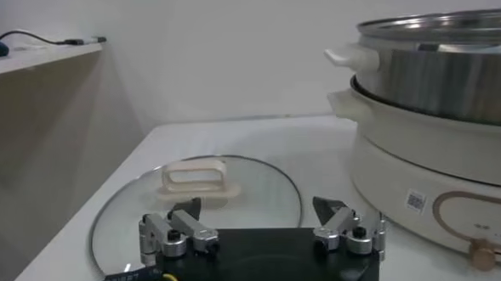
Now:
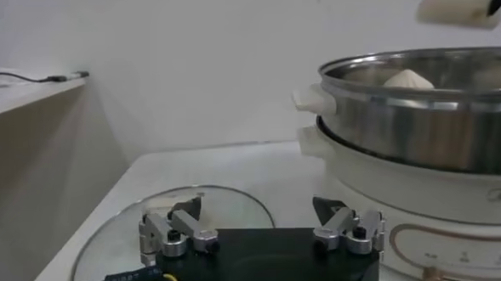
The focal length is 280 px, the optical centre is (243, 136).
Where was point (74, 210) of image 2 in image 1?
[90, 181]
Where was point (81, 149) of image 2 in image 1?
[97, 118]
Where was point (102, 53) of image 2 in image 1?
[119, 16]
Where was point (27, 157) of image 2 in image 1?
[44, 125]
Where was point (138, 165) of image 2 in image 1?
[154, 134]
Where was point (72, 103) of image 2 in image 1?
[89, 69]
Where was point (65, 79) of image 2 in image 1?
[82, 43]
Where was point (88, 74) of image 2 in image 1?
[105, 39]
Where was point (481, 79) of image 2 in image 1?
out of view
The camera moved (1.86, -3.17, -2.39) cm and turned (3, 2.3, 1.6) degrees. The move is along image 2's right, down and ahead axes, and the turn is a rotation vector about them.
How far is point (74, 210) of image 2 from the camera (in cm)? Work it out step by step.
Same point in image 1: (90, 181)
Lens distortion: small
Corrected for the turn = (90, 181) rotated by (-3, -2.3, -1.6) degrees = (75, 202)
Shift in y = 202 - 210 = -8 px, too small to triangulate
Depth by eye ~ 78.8 cm
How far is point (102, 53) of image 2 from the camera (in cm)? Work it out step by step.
Same point in image 1: (119, 16)
Lens distortion: small
Corrected for the turn = (119, 16) rotated by (-3, -2.3, -1.6) degrees = (105, 35)
Shift in y = 35 - 53 = -18 px
Pixels from centre = 35 - 136 = -101 px
Depth = (focal length * move down - pixels from centre * move ahead) / shift = (280 * (-3.17) - (-101) * (-2.39)) / (-18) = (-887.6 - 241.39) / (-18) = -1128.99 / (-18) = 62.7 cm
